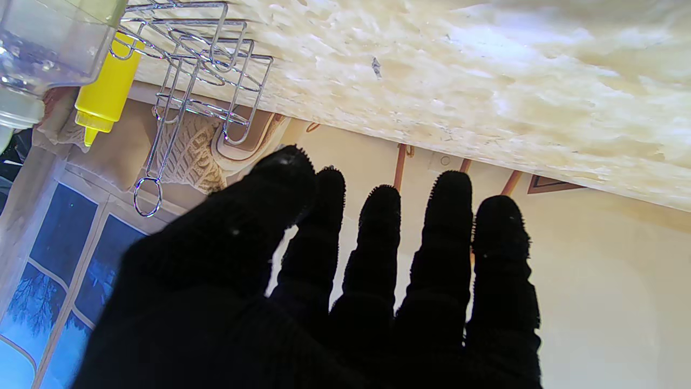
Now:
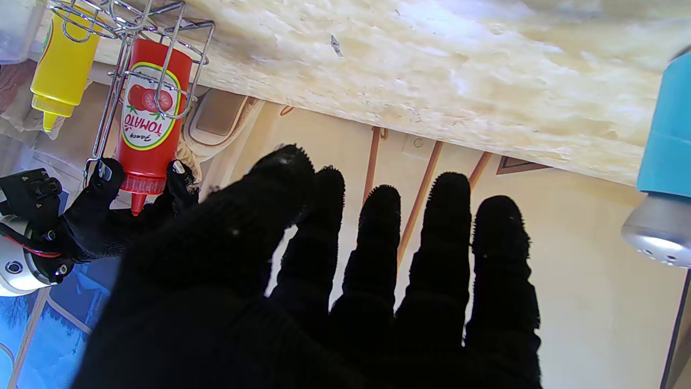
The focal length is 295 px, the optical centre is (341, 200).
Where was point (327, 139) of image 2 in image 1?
[353, 156]
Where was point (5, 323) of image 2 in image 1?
[29, 331]
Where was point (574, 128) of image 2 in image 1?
[618, 149]
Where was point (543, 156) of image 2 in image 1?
[578, 176]
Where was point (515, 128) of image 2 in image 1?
[553, 148]
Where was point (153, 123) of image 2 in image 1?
moved
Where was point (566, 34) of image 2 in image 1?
[625, 59]
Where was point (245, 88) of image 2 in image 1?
[273, 106]
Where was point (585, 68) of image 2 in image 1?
[640, 92]
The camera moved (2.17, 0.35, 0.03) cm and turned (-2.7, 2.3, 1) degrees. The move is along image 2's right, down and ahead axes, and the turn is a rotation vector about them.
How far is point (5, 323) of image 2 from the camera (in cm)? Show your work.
In image 1: (29, 331)
Lens distortion: too large to triangulate
Depth ≈ 69.8 cm
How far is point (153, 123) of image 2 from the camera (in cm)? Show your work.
In image 1: it moved, so can't triangulate
Depth ≈ 25.9 cm
